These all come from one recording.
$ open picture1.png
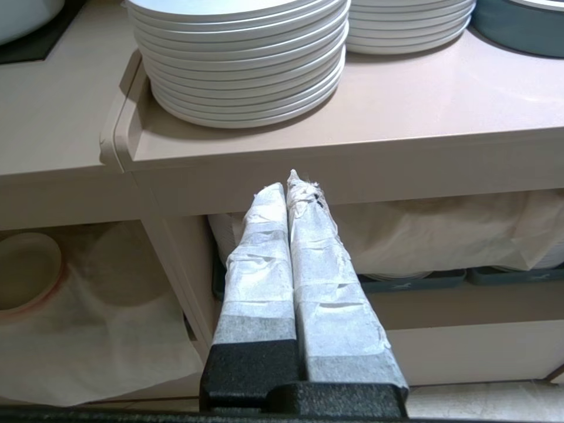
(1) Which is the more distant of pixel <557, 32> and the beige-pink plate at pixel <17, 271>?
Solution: My answer is the beige-pink plate at pixel <17, 271>.
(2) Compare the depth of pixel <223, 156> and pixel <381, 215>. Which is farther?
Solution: It would be pixel <381, 215>.
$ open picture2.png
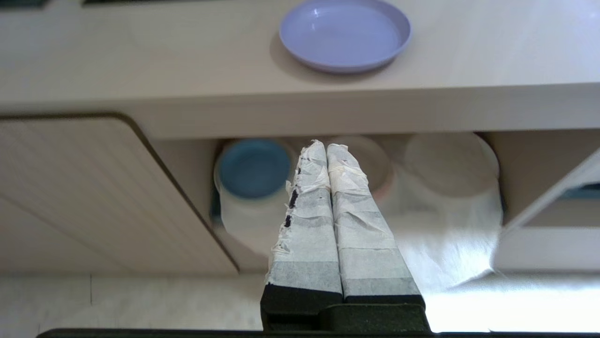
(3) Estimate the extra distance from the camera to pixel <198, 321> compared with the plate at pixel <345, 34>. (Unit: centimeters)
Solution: 60.9 cm behind.
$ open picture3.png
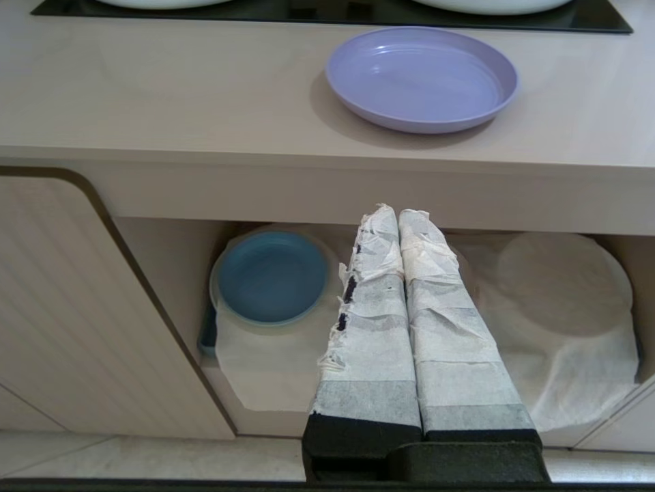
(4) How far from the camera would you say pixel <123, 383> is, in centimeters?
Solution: Maybe 83.7 cm.
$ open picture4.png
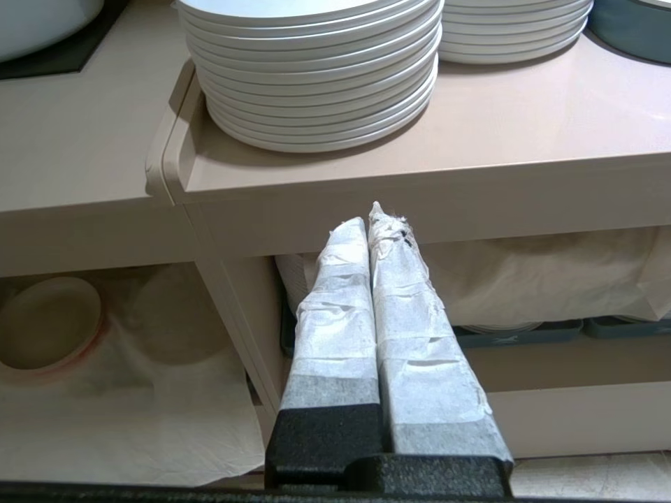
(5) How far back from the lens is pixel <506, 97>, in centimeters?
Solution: Close to 44.7 cm.
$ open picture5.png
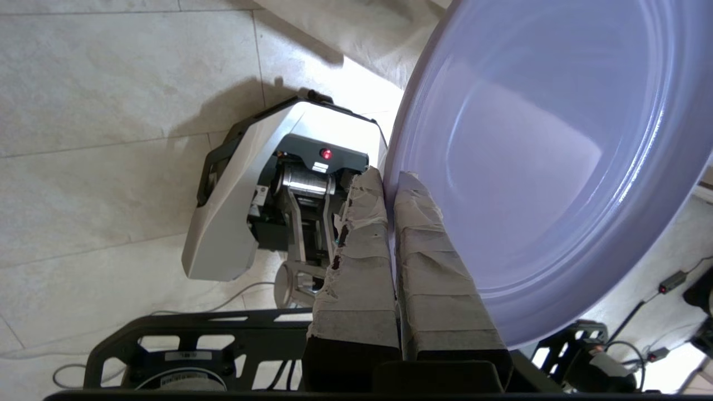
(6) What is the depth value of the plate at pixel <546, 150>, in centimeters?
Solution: 17.9 cm, roughly.
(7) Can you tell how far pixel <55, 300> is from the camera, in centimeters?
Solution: Estimated at 117.5 cm.
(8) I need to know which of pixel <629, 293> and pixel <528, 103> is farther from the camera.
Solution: Probably pixel <629, 293>.
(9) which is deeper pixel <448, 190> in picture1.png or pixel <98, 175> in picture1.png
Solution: It would be pixel <448, 190> in picture1.png.
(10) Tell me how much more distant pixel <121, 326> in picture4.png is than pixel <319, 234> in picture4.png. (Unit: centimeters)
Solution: Roughly 36.1 cm farther from the camera.
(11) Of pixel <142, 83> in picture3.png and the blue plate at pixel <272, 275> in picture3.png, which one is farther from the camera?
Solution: The blue plate at pixel <272, 275> in picture3.png sits farther back.
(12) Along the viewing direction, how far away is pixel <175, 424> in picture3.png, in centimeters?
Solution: About 98.8 cm from the camera.
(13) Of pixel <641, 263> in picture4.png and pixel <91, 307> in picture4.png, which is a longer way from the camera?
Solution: It's pixel <91, 307> in picture4.png.
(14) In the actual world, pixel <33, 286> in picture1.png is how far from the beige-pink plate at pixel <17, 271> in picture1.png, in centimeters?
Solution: That's roughly 6.7 cm.
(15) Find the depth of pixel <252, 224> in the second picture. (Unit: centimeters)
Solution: Roughly 81.1 cm.
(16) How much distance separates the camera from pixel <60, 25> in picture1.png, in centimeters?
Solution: The depth is 62.7 cm.
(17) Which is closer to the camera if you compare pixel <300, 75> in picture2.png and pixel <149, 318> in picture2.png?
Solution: Should be pixel <300, 75> in picture2.png.
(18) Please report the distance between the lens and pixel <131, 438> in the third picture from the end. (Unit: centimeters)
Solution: 113.0 cm from the camera.
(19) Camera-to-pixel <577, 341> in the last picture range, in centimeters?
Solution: Roughly 63.6 cm.
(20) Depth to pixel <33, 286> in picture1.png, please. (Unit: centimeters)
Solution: Approximately 76.3 cm.
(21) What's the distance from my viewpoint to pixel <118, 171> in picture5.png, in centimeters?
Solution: Close to 105.8 cm.
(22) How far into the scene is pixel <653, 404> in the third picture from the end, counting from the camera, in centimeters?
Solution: 78.1 cm or so.
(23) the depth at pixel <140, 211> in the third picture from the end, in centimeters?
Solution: The camera is 49.4 cm from pixel <140, 211> in the third picture from the end.
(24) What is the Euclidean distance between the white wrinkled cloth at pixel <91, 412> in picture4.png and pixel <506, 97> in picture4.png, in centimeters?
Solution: Roughly 77.4 cm in a straight line.
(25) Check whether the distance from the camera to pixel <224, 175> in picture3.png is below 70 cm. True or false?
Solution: True.
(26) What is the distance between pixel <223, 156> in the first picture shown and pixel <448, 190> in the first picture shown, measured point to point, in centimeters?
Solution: Somewhere around 26.8 cm.
